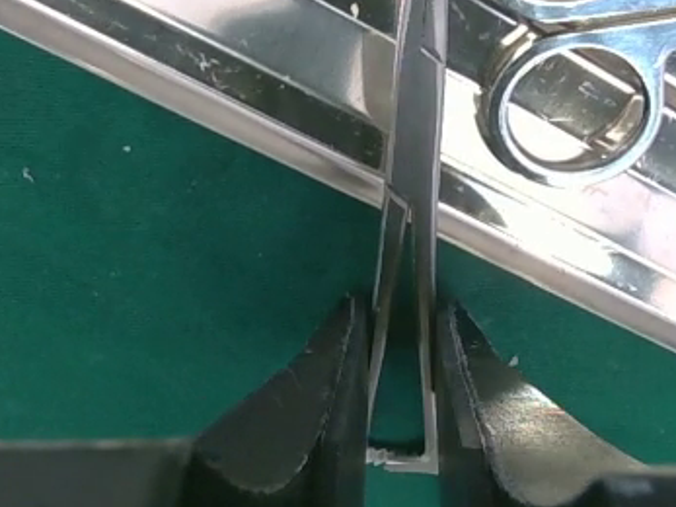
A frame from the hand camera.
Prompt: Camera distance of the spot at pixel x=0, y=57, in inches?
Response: 5.0 in

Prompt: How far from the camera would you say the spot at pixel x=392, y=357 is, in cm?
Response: 15.1 cm

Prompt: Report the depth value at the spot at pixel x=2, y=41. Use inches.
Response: 4.9 in

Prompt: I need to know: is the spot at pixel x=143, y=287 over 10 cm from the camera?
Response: yes

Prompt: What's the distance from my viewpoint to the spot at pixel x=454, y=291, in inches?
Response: 5.7 in

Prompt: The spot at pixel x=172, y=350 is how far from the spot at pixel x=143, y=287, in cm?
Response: 1.5 cm

